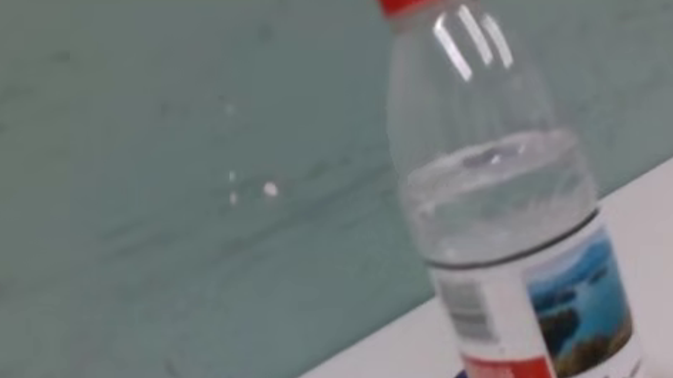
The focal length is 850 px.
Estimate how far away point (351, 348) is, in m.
0.592
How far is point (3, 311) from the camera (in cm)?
48.8
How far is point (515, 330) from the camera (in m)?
0.283
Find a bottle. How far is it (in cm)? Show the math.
Location: (494, 176)
Edge pixels: (420, 253), (595, 192)
Apparent size = sqrt((595 - 420)^2 + (253 - 192)^2) = 185 px
Actual size: about 6.1 cm
Depth = focal length * actual size / apparent size = 850 * 6.1 / 185 = 28.0 cm
